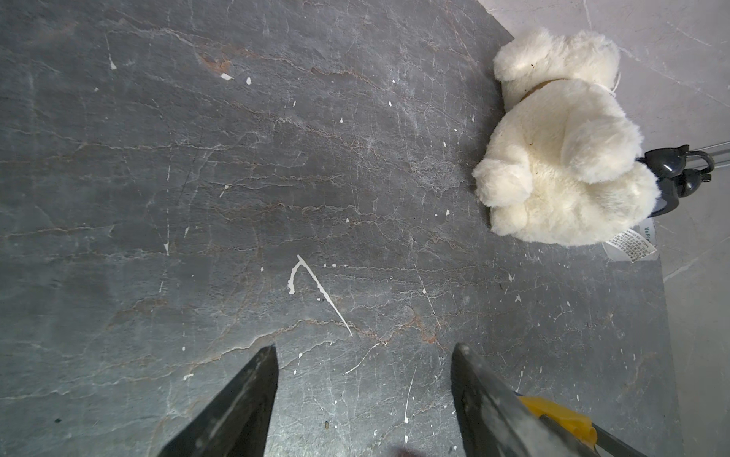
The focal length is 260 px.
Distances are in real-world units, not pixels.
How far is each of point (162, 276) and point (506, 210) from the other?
0.29 metres

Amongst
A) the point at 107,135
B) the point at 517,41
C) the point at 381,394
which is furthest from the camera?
the point at 517,41

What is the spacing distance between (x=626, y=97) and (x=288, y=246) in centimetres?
65.2

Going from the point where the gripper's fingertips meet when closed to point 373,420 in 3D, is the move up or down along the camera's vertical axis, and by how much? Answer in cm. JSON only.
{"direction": "down", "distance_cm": 9.1}

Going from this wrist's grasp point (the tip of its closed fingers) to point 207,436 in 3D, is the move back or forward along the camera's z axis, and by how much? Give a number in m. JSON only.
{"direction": "back", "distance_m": 0.038}

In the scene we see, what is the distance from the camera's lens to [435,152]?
0.874 feet

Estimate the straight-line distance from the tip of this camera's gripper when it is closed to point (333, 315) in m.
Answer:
0.10

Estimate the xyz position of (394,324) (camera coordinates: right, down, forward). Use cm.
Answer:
(2.5, 8.2, 21.2)

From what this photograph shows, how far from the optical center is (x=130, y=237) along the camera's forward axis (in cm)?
14.2

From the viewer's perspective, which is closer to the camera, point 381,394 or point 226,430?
point 226,430

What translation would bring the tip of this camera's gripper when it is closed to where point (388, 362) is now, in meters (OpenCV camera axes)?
(0.019, 0.057, 0.108)

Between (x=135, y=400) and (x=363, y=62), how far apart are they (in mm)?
277

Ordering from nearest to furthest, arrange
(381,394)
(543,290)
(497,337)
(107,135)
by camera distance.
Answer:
1. (107,135)
2. (381,394)
3. (497,337)
4. (543,290)

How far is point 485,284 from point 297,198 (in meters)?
0.21

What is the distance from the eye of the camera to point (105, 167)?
14.2cm

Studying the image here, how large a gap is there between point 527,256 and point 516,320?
0.08 m

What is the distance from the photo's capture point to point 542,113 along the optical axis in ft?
0.83

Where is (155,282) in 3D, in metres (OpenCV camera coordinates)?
(-0.118, 0.034, 0.144)

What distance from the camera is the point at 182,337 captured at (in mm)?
146

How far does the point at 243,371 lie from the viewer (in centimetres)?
7.8

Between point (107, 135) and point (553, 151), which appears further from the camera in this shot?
point (553, 151)

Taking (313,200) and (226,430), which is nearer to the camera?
(226,430)

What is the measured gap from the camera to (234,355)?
0.513ft

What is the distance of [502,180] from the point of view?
0.760ft

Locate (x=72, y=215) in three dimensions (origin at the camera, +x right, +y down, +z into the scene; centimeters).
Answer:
(-15.2, -0.1, 13.2)

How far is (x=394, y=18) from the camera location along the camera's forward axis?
0.27 meters

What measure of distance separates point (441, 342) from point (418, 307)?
3.8 cm
